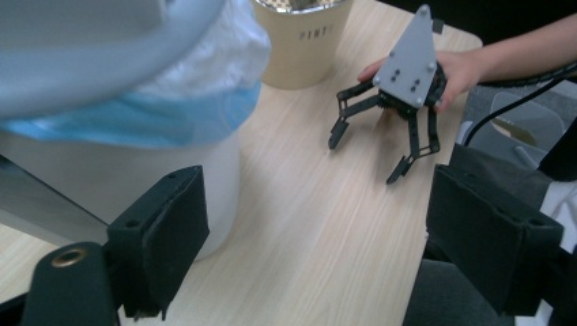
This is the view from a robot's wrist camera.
Q1. Need the closer of the beige cup at (304, 41) and the spot at pixel (140, 232) to the camera.
A1. The spot at pixel (140, 232).

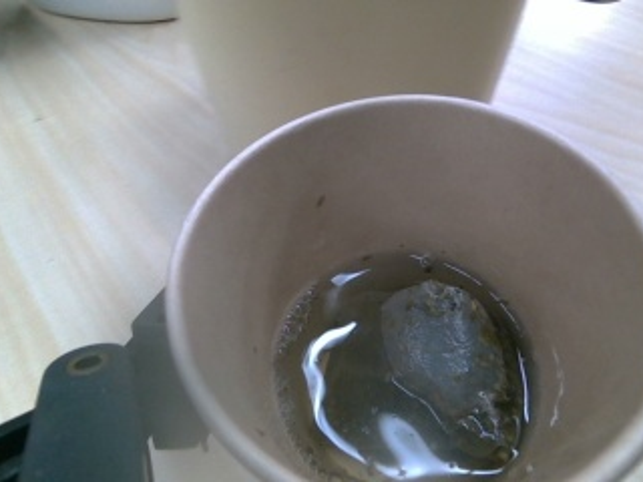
Q2. Need the closer of the spot at pixel (71, 272) and the spot at pixel (222, 69) to the camera.
A2. The spot at pixel (222, 69).

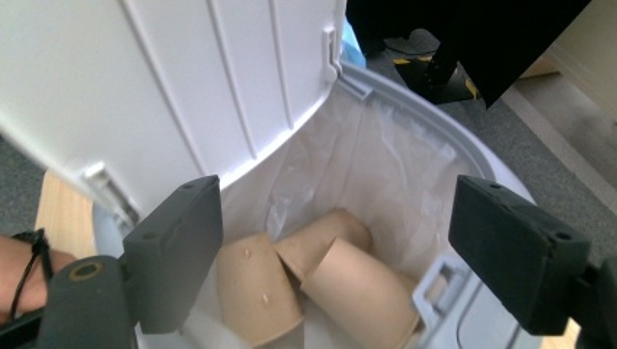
Q3. Need the closer of the spot at pixel (498, 137) and the lid at (181, 87) to the camera.
A3. The lid at (181, 87).

